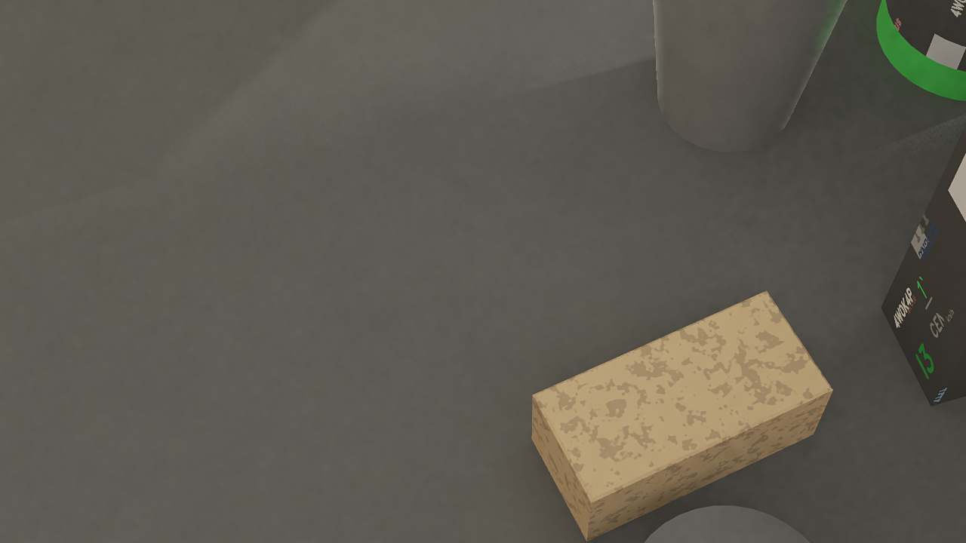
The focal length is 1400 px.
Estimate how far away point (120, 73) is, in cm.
48.7
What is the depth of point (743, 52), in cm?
41.0
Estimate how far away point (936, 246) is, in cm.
38.4
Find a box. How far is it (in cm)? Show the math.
Location: (678, 414)
Edge pixels: (550, 472), (806, 351)
Apparent span = √((806 - 550)² + (472 - 351)²) = 283 px
Physical span ≈ 8.0 cm
Depth = focal length · physical span / apparent span = 1400 · 8.0 / 283 = 39.6 cm
